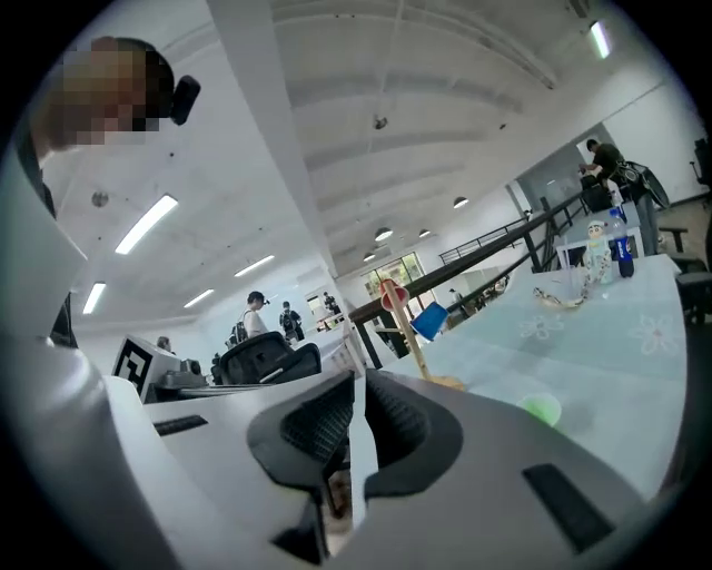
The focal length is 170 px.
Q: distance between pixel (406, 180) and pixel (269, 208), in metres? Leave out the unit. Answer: 4.00
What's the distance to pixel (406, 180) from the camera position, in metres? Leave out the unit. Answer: 4.61
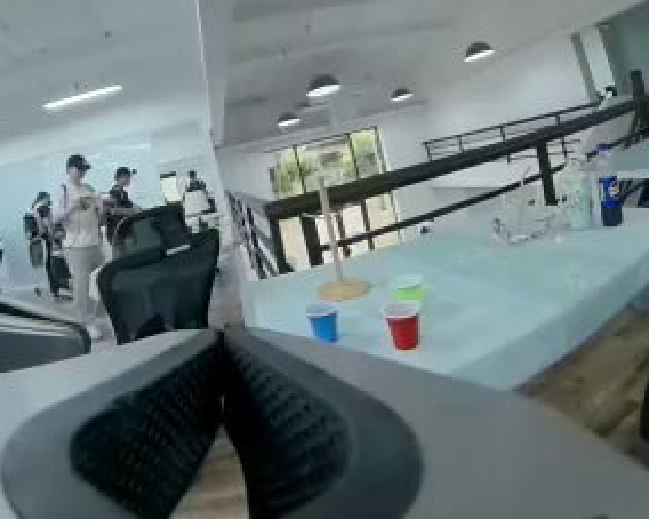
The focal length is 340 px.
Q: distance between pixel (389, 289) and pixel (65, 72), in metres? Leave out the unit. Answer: 5.82
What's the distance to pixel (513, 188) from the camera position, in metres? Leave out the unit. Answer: 1.86
